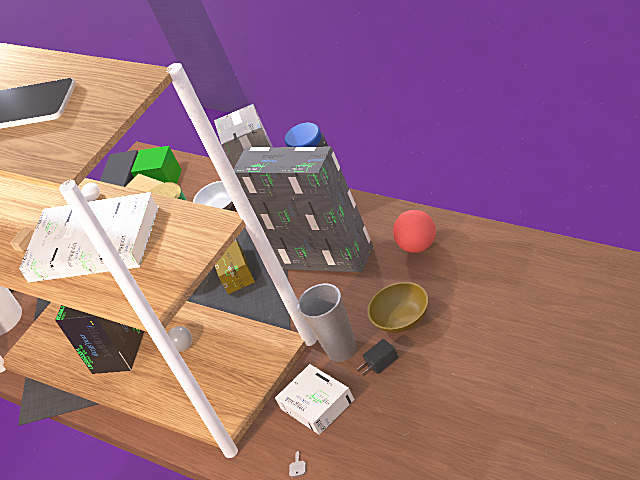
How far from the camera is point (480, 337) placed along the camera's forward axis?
1.872m

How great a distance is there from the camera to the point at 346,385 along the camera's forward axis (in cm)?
189.0

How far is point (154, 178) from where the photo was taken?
2339 mm

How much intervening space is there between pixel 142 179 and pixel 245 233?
0.219 m

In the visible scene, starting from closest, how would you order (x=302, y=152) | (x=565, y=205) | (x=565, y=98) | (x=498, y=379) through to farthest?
(x=498, y=379) → (x=302, y=152) → (x=565, y=205) → (x=565, y=98)

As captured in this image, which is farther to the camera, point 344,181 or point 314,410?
point 344,181

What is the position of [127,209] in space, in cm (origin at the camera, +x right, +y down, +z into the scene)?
(-27.3, -4.3, 184.7)

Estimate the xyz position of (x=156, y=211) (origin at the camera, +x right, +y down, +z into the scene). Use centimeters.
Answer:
(-23.5, -4.1, 186.8)

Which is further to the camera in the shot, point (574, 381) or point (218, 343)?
point (218, 343)

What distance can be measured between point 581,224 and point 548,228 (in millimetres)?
77

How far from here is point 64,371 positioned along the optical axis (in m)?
2.087

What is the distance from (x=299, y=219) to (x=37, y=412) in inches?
20.42

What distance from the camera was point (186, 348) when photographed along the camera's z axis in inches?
79.39

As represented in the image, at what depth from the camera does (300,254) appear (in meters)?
2.063

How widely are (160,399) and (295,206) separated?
35.7 cm

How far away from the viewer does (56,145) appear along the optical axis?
159.0 centimetres

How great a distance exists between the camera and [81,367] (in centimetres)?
208.1
